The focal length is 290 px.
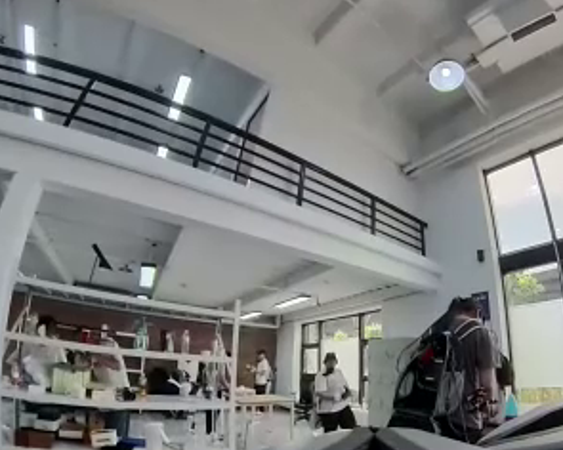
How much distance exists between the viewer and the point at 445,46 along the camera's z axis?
3.818 metres

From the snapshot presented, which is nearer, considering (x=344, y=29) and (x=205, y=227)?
(x=205, y=227)

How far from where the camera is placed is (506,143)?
12.434 feet

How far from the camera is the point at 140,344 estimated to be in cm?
251.9

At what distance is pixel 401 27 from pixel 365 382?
6323mm

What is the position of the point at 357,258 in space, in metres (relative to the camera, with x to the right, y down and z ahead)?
(0.931, 0.400, 3.498)

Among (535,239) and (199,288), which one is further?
(199,288)

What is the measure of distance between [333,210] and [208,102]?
3273mm

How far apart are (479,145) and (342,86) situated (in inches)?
97.03

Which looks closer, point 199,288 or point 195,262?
point 195,262

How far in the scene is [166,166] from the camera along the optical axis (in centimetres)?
266.4

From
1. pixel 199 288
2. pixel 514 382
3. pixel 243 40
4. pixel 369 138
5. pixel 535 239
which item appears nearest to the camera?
pixel 514 382

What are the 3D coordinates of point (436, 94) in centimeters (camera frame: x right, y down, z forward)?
(254.7, -246.4, 459.0)

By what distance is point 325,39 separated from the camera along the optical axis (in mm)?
4406

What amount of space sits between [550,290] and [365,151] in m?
3.649

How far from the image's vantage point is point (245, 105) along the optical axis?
540.6cm

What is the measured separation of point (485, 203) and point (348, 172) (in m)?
2.292

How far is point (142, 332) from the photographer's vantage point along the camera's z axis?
8.397 feet

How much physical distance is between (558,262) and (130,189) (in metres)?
4.999

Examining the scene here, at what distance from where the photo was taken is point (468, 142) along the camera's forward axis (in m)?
4.070

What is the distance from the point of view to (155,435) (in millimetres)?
705

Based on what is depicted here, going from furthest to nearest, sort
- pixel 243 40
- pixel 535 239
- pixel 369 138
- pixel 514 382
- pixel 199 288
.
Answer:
pixel 199 288, pixel 369 138, pixel 243 40, pixel 535 239, pixel 514 382

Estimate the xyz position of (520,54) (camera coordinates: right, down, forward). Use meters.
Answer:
(3.035, -2.652, 3.007)
